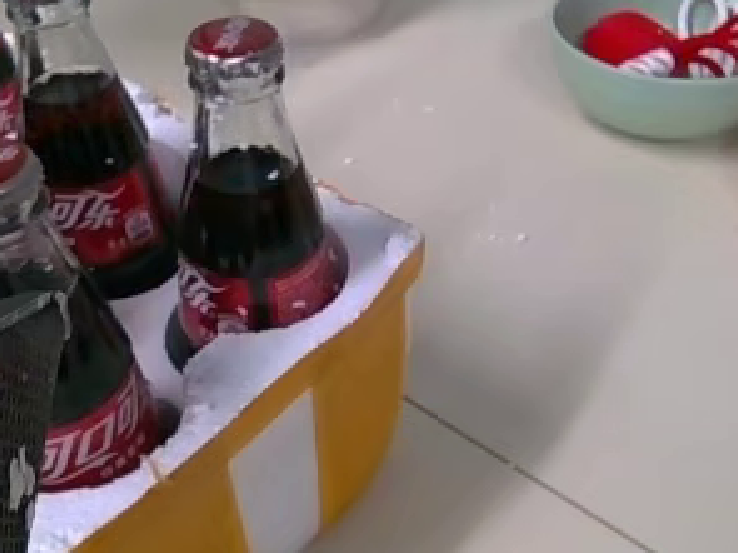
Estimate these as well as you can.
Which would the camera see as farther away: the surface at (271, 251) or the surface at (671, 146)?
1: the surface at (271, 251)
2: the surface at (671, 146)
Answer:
2
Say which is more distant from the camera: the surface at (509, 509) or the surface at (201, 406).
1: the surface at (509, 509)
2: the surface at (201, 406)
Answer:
1
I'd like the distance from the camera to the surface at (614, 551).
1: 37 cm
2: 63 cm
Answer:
1
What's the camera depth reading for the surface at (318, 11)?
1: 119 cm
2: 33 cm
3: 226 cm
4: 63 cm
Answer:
4
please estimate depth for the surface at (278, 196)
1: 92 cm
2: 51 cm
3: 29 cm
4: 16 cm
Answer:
3
